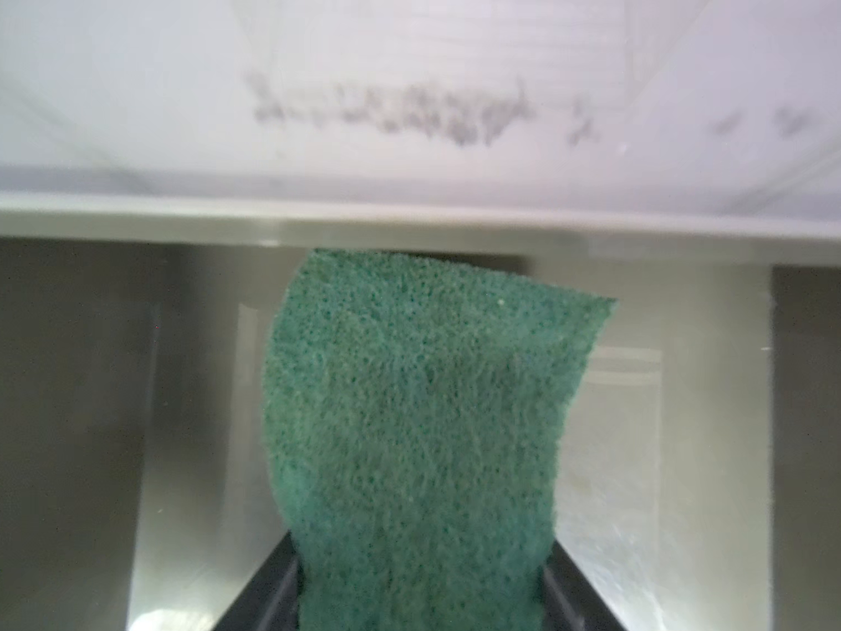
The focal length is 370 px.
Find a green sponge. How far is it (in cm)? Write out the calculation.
Pixel: (427, 359)
Edge pixels: (266, 439), (552, 500)
Size in pixels = sqrt((552 - 266)^2 + (500 - 439)^2) = 292 px
Actual size ≈ 6.3 cm
Depth = focal length * actual size / size in pixels = 370 * 6.3 / 292 = 8.0 cm
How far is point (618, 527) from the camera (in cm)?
11.1
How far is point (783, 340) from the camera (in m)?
0.11
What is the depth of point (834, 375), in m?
0.09
